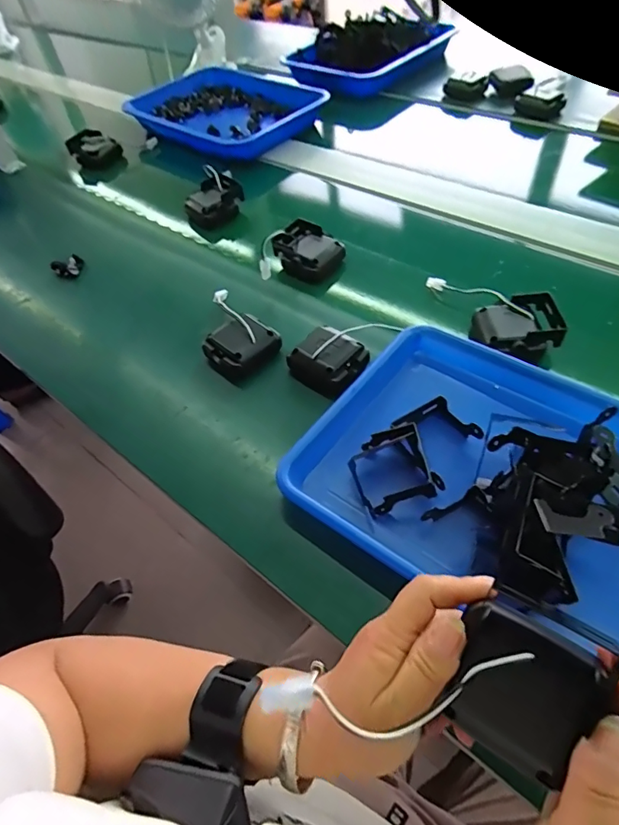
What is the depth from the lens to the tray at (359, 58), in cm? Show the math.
Edges: (284, 62), (455, 30)
Real span across the line of sight ≈ 37.9 cm
Apparent span = √((455 − 284)² + (62 − 30)²) = 174 px
Focal length ≈ 470 px
Distance = focal length × real span / apparent span = 470 × 37.9 / 174 = 102.4 cm
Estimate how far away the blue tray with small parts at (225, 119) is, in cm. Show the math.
Edges: (123, 111), (329, 93)
Real span across the line of sight ≈ 40.7 cm
Apparent span = √((329 − 123)² + (111 − 93)²) = 207 px
Distance = focal length × real span / apparent span = 470 × 40.7 / 207 = 92.4 cm
